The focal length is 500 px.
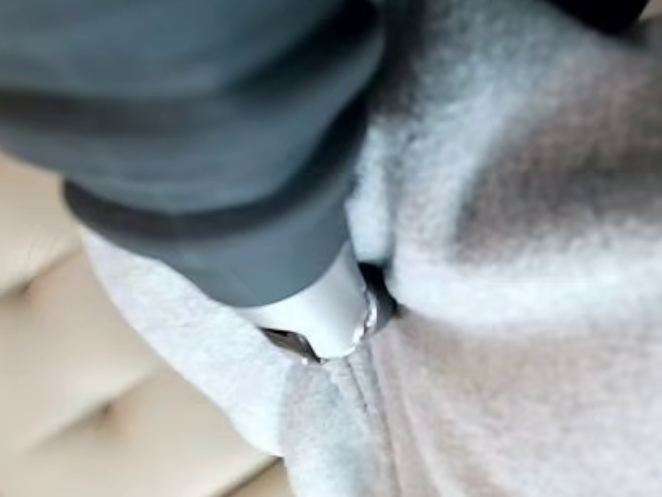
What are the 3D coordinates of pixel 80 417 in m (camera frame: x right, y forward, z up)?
(-0.322, 0.674, -0.221)

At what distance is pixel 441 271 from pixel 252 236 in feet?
0.110

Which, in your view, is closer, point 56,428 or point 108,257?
point 108,257

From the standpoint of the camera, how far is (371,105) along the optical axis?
8.1cm

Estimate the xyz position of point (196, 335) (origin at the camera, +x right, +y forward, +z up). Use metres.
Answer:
(-0.035, 0.133, -0.023)

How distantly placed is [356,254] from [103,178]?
4.4 cm

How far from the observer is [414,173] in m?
0.084

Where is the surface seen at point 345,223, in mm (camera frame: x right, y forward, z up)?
(3, 86, 4)

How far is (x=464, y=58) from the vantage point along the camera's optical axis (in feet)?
0.254

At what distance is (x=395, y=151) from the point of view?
0.083m

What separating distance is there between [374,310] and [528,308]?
0.031m

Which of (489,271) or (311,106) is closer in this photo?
(311,106)

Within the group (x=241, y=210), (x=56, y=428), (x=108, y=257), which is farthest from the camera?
(x=56, y=428)

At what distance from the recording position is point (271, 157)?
64 millimetres

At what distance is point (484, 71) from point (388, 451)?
0.094 m

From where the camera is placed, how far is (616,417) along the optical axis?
0.076 m

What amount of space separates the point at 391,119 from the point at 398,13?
15mm

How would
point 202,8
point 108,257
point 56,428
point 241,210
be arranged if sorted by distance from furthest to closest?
point 56,428 > point 108,257 > point 241,210 > point 202,8

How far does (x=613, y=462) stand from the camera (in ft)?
0.254

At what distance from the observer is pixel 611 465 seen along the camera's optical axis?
0.255 ft

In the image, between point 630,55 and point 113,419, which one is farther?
point 113,419

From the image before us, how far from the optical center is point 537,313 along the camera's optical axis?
3.25 inches

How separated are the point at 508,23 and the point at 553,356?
0.179 feet
